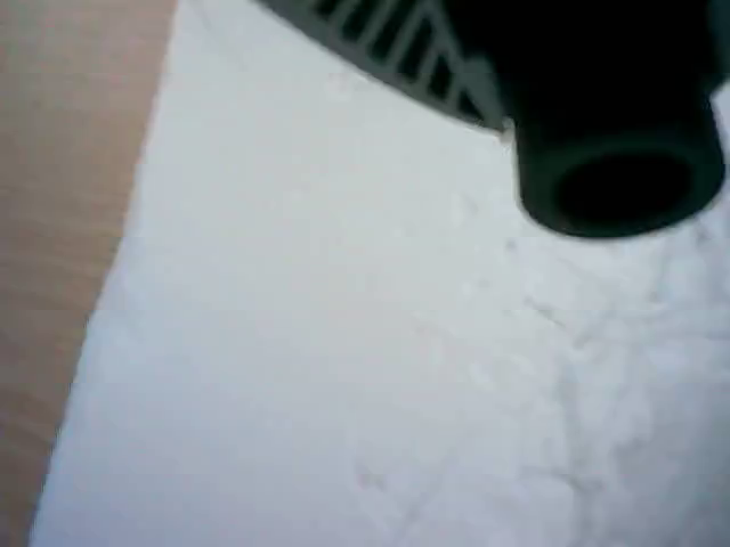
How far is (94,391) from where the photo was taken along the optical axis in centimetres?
21.4

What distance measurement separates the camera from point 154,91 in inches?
7.75

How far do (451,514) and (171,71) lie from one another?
22.3 centimetres

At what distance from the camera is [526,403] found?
23.0cm

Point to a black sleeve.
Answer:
[616,160]

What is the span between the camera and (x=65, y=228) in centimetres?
20.2

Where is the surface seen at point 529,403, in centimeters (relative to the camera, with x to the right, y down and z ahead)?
(6.8, 5.8, 23.0)

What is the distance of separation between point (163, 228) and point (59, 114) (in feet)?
0.18

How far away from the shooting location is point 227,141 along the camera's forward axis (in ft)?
0.66

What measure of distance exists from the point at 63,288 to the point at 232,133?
0.301 ft

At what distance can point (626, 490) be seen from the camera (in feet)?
0.79

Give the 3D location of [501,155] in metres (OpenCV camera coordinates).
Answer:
(0.050, -0.048, 0.209)

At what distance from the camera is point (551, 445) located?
234 mm

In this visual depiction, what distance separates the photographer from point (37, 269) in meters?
0.20

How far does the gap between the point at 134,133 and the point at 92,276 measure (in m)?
0.06
